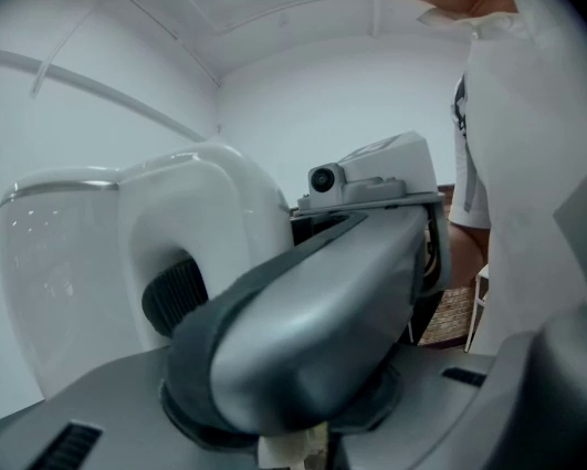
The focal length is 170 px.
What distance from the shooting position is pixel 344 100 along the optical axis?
1.122 metres

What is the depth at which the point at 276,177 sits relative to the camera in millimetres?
1249

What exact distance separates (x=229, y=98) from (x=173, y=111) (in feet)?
2.196

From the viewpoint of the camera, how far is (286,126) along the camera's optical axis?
122.1cm

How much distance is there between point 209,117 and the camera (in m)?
1.270

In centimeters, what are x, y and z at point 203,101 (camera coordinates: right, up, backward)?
(-78.6, 125.9, -119.3)

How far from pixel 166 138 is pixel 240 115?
709mm

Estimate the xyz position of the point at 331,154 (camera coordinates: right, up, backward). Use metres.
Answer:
(0.279, 0.590, -1.163)

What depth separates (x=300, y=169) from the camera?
121.1 centimetres

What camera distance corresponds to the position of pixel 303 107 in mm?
1188

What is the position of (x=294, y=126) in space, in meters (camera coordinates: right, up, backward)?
(0.022, 0.857, -1.208)

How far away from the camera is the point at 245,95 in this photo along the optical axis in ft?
4.227

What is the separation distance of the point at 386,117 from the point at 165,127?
1594 mm

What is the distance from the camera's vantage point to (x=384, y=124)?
1.074 meters

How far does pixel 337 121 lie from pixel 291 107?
0.396m

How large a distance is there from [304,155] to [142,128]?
3.646ft

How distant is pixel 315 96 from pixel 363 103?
1.239 ft

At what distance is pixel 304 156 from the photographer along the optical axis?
1.200 metres
